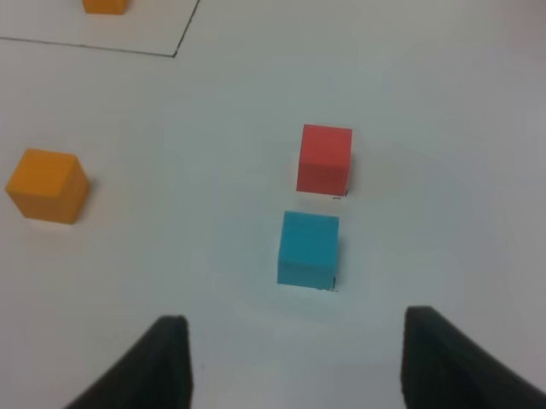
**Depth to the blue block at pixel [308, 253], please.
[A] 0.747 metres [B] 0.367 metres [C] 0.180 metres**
B

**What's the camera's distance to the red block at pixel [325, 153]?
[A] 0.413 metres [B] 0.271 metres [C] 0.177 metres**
A

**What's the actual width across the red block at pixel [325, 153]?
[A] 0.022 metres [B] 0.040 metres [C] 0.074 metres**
B

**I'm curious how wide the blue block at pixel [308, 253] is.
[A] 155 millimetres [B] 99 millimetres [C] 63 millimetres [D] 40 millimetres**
D

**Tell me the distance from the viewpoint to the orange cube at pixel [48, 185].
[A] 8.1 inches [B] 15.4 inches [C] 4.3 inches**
B

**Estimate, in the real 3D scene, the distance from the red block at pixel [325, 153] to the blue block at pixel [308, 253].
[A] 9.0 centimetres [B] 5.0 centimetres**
A

